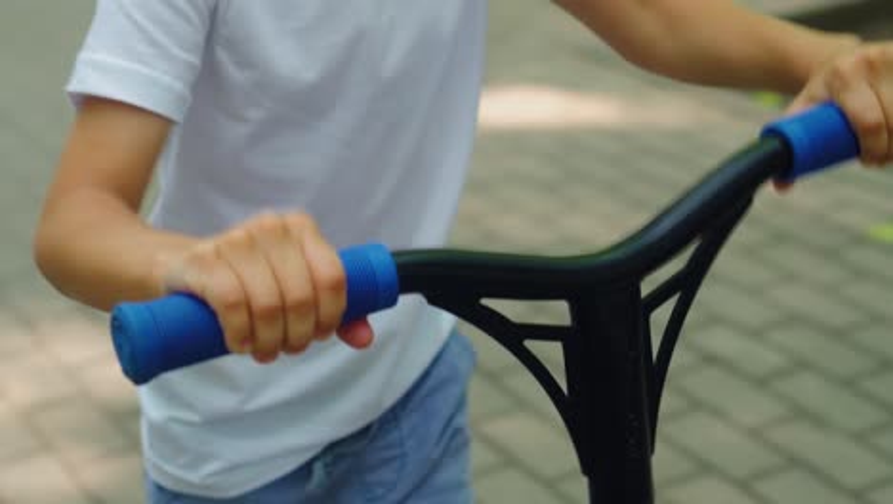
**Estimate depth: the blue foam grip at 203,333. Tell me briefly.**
Somewhere near 961 mm.

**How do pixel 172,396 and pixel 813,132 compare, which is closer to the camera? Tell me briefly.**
Closer: pixel 813,132

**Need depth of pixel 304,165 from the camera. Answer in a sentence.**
I'd estimate 1264 mm.

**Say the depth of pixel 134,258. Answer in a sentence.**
It's about 1062 mm away.

